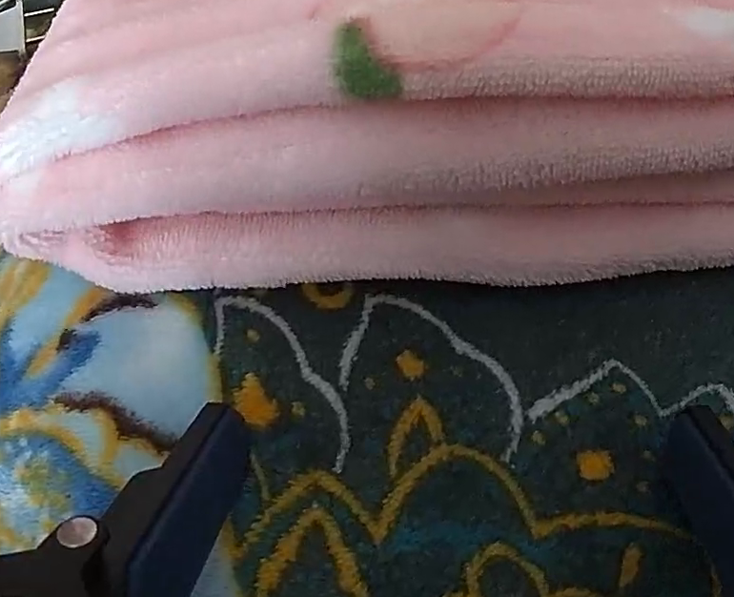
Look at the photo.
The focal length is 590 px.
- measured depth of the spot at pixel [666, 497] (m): 0.102
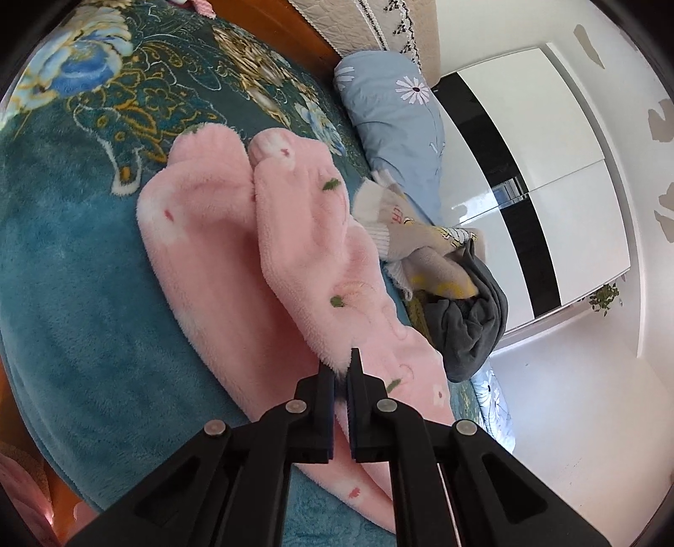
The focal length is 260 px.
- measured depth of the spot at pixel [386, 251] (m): 0.382
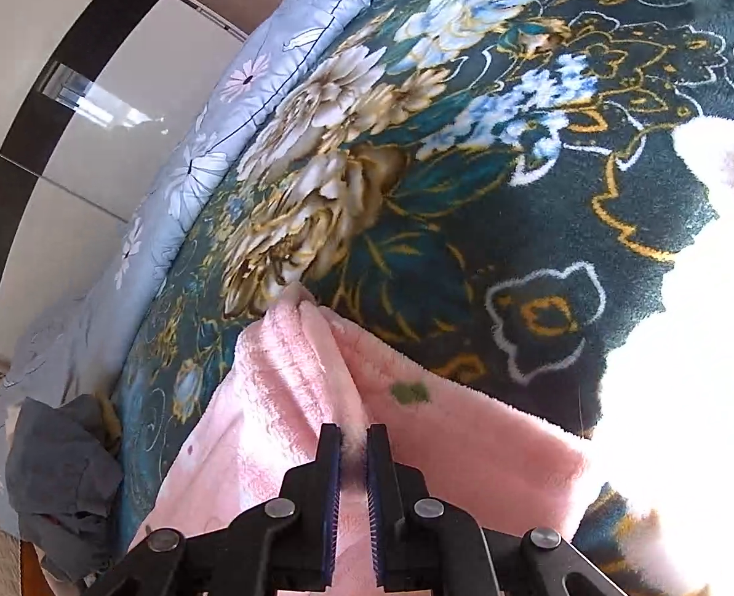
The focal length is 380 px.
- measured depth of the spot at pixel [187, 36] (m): 1.286
